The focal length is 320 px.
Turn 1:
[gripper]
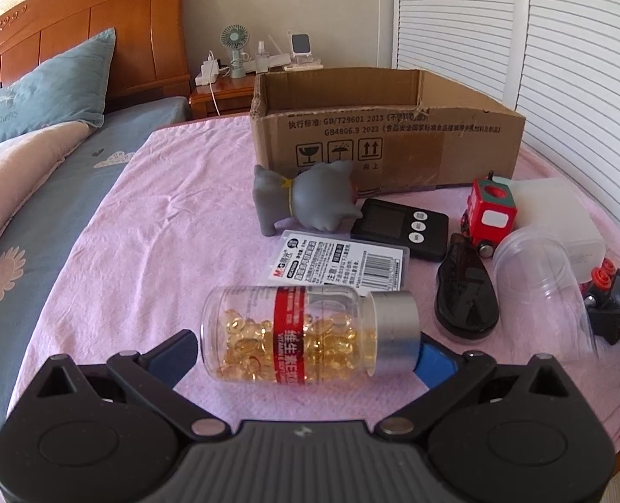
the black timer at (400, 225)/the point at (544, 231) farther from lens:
The black timer at (400, 225)
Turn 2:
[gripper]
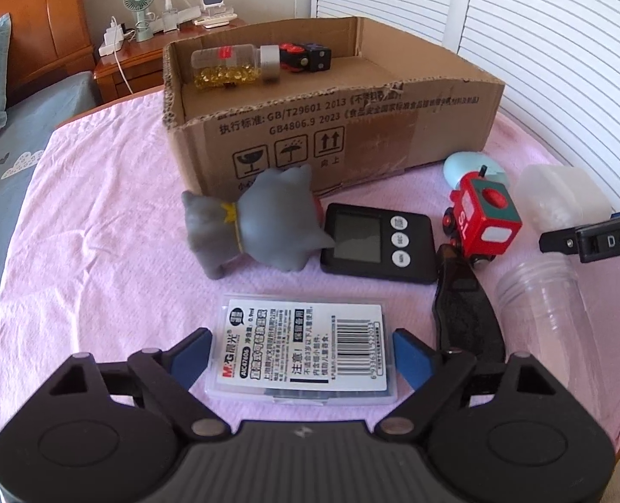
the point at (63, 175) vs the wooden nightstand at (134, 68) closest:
The point at (63, 175)
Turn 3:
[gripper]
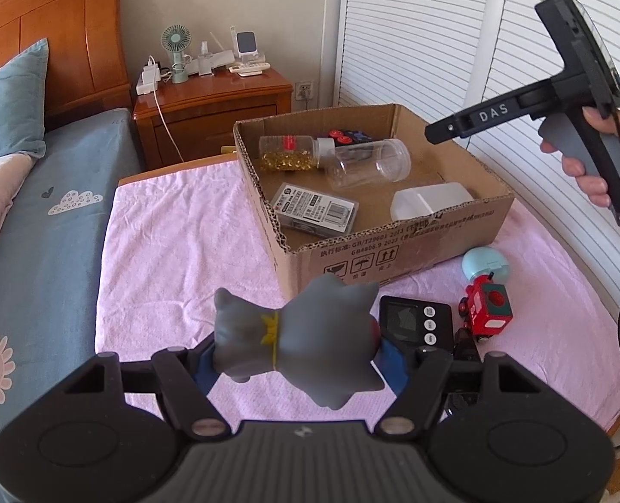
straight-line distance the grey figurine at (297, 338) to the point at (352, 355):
2.3 cm
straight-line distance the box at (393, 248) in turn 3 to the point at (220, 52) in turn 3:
114.0 cm
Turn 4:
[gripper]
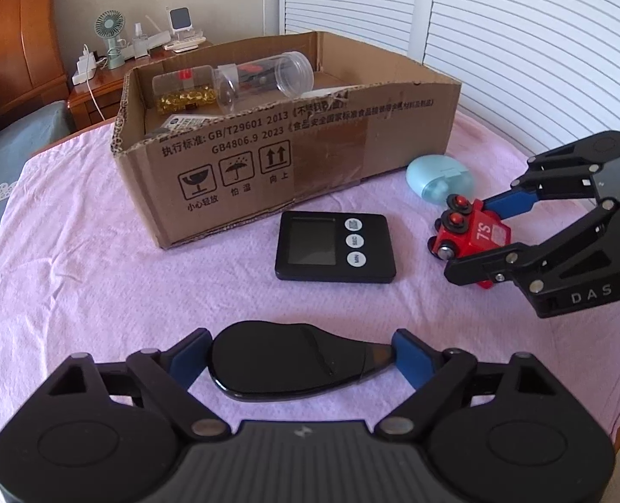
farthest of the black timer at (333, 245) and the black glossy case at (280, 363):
The black timer
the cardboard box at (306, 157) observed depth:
19.7 cm
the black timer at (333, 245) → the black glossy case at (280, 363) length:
8.1 cm
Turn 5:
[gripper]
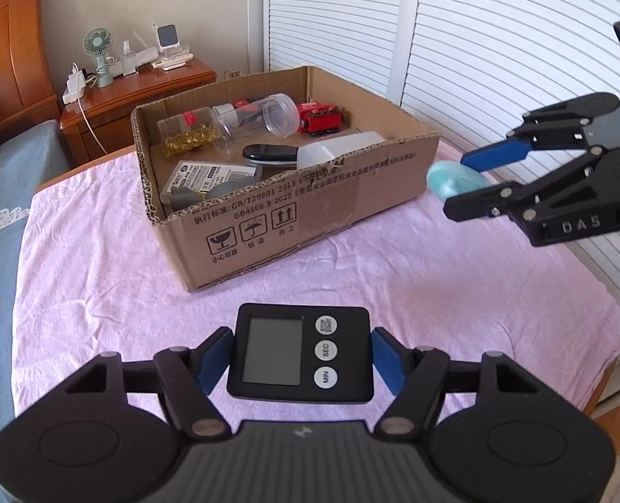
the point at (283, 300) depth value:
23.8 cm
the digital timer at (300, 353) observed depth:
14.5 cm
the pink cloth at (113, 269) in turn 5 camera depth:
24.6 cm
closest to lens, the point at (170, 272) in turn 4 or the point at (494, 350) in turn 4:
The point at (494, 350) in turn 4
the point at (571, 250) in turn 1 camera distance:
15.8 cm
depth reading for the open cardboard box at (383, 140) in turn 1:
23.8 cm
